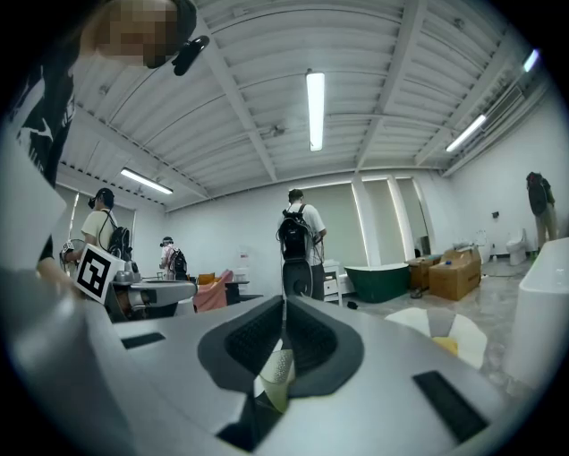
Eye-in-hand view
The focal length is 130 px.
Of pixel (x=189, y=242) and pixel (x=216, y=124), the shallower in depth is pixel (x=216, y=124).
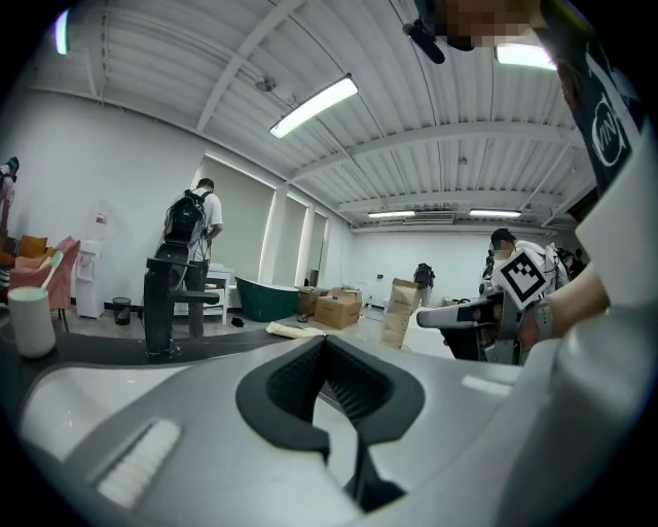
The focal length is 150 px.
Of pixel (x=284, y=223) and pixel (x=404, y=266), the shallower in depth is pixel (x=284, y=223).
